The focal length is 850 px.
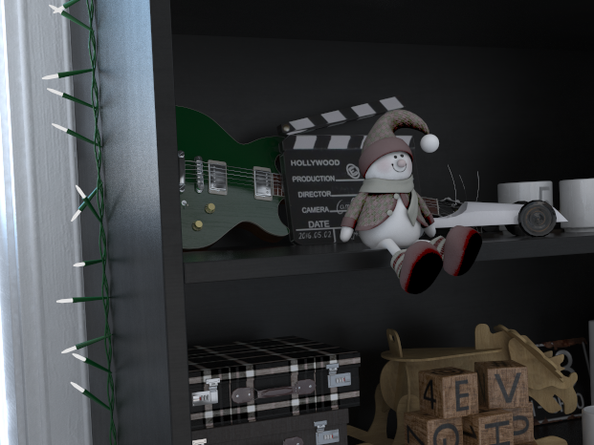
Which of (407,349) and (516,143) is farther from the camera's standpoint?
(516,143)

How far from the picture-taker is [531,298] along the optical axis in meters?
1.36

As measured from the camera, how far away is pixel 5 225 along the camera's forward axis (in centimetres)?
107

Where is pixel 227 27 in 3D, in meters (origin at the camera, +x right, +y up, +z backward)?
(-0.09, 0.25, -1.08)

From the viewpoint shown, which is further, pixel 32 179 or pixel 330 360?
pixel 32 179

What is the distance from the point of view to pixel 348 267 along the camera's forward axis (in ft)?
2.73

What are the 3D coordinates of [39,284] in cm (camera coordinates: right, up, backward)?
(-32, -8, -105)

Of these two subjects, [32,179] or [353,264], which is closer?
[353,264]

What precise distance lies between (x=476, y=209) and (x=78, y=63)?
0.50 m

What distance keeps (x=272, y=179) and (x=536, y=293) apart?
519mm

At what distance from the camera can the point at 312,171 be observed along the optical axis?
110 centimetres

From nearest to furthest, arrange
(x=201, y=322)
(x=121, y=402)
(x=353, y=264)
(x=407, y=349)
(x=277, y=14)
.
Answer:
(x=353, y=264) → (x=121, y=402) → (x=277, y=14) → (x=201, y=322) → (x=407, y=349)

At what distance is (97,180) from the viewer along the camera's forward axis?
0.96 metres

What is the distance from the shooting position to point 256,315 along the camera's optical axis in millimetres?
1152

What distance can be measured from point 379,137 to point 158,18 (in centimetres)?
26

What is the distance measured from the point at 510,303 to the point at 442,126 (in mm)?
298

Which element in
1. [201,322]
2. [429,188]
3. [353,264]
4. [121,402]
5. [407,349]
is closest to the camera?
[353,264]

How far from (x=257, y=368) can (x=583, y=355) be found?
71 centimetres

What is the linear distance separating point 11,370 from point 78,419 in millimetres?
115

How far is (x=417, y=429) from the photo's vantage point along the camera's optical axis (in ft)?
3.28

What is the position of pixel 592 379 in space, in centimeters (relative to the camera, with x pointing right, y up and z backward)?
(45, -24, -132)

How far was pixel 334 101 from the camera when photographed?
1.21 m

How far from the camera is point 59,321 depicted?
1.06 m
